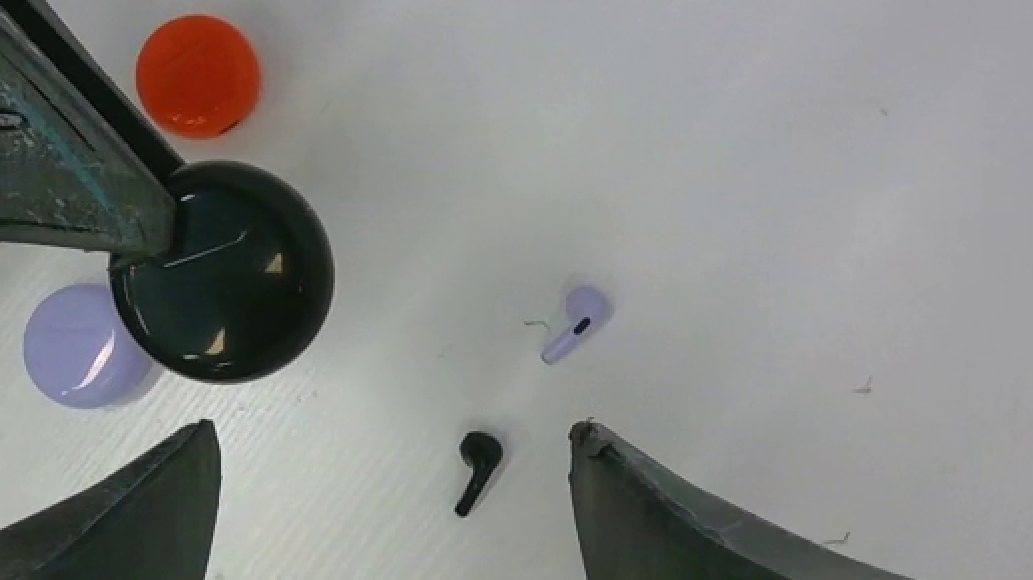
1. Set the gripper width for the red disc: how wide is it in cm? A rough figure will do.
5 cm
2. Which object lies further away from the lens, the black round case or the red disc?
the red disc
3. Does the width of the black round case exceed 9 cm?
no
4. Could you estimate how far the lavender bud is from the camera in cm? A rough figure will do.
29 cm
